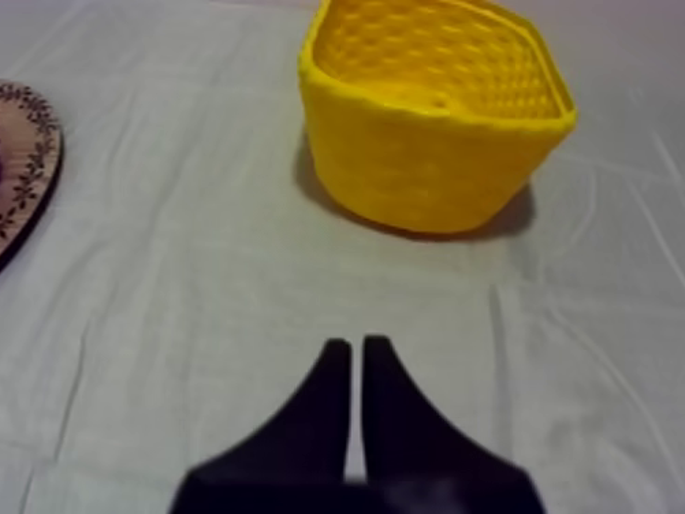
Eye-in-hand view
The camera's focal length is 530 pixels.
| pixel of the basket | (430, 130) |
